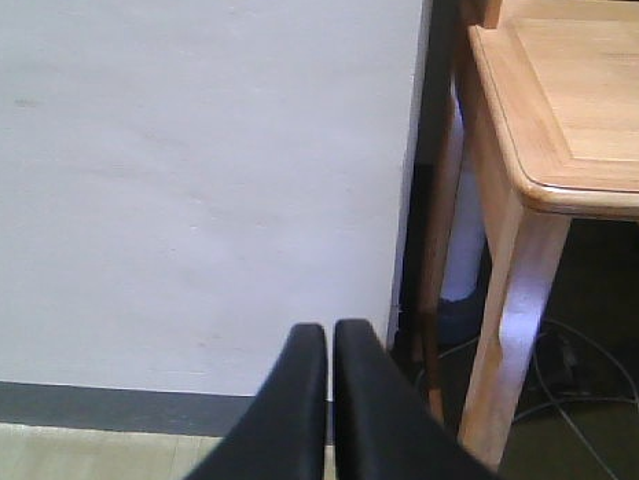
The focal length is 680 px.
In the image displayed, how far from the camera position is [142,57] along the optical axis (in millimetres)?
755

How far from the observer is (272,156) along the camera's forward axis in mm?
827

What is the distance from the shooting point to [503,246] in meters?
0.568

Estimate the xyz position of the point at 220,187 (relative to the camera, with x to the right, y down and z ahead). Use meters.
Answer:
(-0.125, -0.066, 0.861)

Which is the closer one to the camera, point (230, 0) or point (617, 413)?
point (230, 0)

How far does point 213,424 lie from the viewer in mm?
1163

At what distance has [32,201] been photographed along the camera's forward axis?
2.938 ft

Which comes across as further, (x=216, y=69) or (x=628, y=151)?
(x=216, y=69)

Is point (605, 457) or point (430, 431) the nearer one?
point (430, 431)

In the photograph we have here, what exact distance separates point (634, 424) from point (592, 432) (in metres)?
0.080

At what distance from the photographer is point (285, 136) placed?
80.8cm

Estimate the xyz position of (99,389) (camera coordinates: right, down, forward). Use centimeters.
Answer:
(-35.4, 24.1, 112.6)

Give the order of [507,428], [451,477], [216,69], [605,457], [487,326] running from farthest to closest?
[605,457] → [216,69] → [507,428] → [487,326] → [451,477]

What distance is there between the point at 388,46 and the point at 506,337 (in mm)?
332

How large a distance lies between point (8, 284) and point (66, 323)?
102 millimetres

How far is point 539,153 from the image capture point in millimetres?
515

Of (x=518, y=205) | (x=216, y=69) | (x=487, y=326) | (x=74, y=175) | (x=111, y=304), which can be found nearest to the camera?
(x=518, y=205)

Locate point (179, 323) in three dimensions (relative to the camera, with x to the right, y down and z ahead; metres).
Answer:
(-0.207, 0.124, 1.022)

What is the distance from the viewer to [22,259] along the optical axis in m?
0.960

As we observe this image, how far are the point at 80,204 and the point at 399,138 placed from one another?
1.386 ft

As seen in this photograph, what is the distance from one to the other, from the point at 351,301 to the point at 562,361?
1.880 ft

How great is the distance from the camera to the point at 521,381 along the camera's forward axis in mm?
642

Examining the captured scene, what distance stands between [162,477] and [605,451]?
741 millimetres
